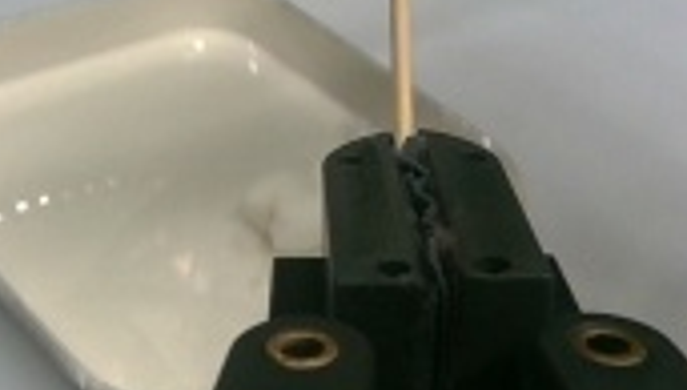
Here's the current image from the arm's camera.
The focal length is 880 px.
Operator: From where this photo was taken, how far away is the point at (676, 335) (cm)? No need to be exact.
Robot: 26 centimeters.
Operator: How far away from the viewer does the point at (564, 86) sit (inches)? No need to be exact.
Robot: 14 inches.
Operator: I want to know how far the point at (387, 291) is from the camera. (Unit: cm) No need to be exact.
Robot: 8 centimeters.
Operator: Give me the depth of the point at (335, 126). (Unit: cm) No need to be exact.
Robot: 29 centimeters.
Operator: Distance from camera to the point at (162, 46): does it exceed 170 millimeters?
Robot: Yes.
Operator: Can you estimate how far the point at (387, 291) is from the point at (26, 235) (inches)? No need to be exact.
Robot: 7 inches.
